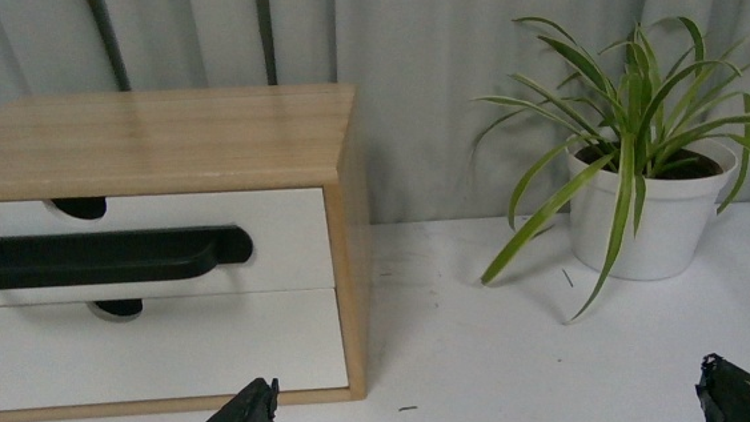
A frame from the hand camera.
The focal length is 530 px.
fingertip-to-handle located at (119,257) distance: 32.3 cm.
